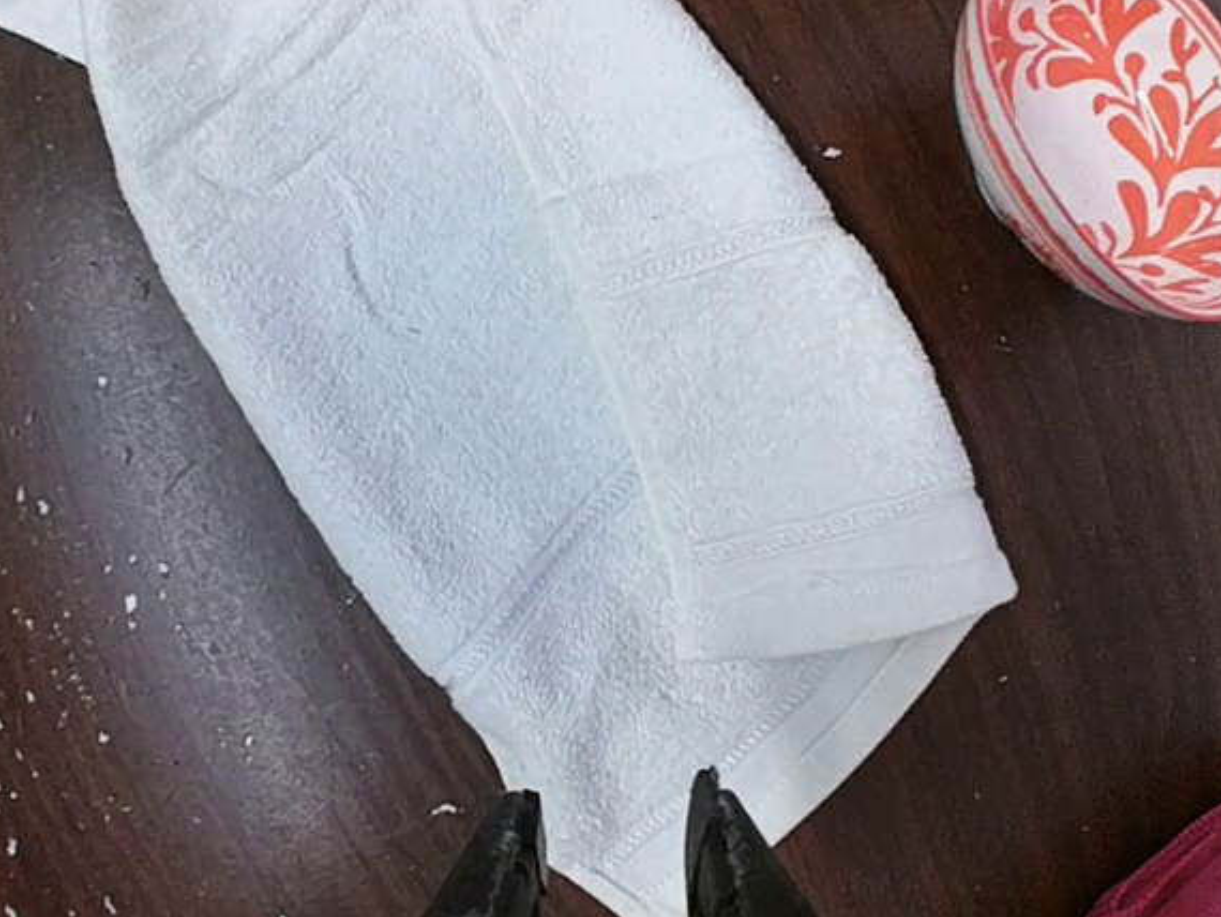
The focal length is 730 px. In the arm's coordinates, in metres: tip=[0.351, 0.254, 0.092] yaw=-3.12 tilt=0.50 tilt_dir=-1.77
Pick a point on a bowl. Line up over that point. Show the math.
Bowl: pixel (1112, 108)
Going straight down, the gripper lands at: (580, 681)
Error right in the image ≈ 0.166 m
Error up in the image ≈ 0.158 m
Image right, in the arm's axes = (cos(yaw), sin(yaw)) = (cos(-3.12), sin(-3.12)) = (-1.000, -0.022)
Image up, in the arm's axes = (-sin(yaw), cos(yaw)) = (0.022, -1.000)
Move = error right × image right + error up × image up = 0.166 × (-1.000, -0.022) + 0.158 × (0.022, -1.000) = (-0.163, -0.162) m
Goal = tip + move = (0.351, 0.254) + (-0.163, -0.162) = (0.188, 0.092) m
Length of the move = √((-0.163)² + (-0.162)²) = 0.230 m
Lined up already (within 0.02 m)? 0.230 ≥ 0.02, so no
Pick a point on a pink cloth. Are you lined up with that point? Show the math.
Pink cloth: pixel (1159, 905)
Going straight down, the gripper lands at: (580, 681)
Error right in the image ≈ 0.195 m
Error up in the image ≈ -0.108 m
Image right, in the arm's axes = (cos(yaw), sin(yaw)) = (cos(-3.12), sin(-3.12)) = (-1.000, -0.022)
Image up, in the arm's axes = (-sin(yaw), cos(yaw)) = (0.022, -1.000)
Move = error right × image right + error up × image up = 0.195 × (-1.000, -0.022) + (-0.108) × (0.022, -1.000) = (-0.197, 0.104) m
Goal = tip + move = (0.351, 0.254) + (-0.197, 0.104) = (0.154, 0.358) m
Length of the move = √((-0.197)² + 0.104²) = 0.223 m
Lined up (within 0.02 m)? 0.223 ≥ 0.02, so no
